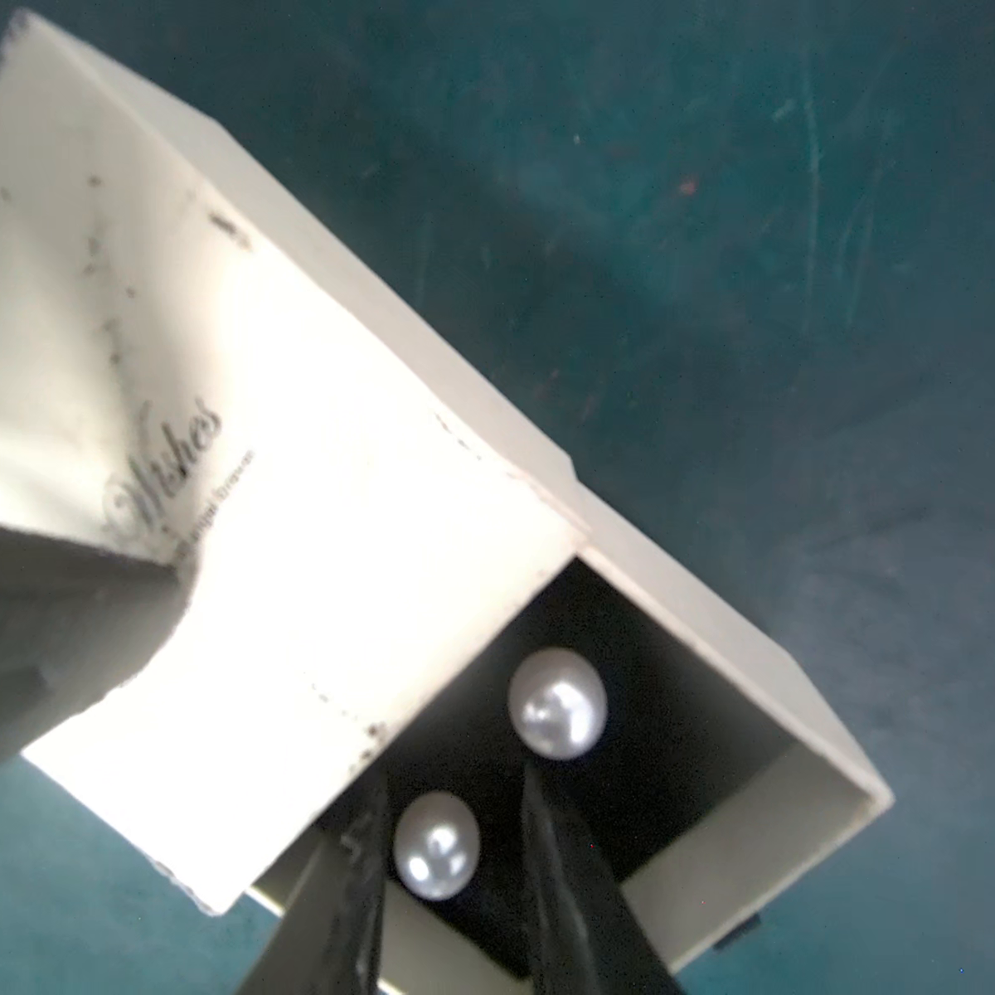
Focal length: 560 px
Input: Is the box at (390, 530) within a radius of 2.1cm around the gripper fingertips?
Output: No.
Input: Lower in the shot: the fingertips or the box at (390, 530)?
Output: The fingertips.
